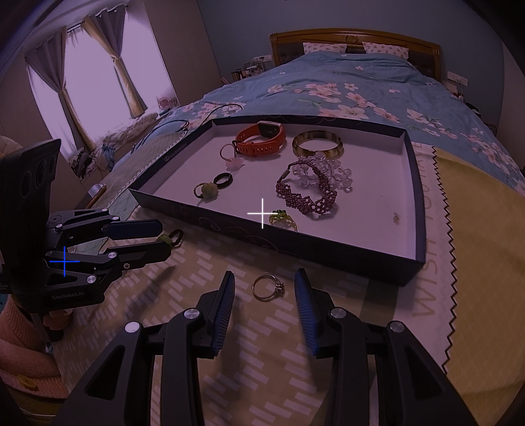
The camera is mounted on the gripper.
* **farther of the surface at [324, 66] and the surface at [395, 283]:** the surface at [324, 66]
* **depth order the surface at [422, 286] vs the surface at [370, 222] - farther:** the surface at [370, 222]
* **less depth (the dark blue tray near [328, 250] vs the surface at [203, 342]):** the surface at [203, 342]
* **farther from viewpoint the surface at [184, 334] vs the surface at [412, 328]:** the surface at [412, 328]
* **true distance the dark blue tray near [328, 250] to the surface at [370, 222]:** 59 millimeters
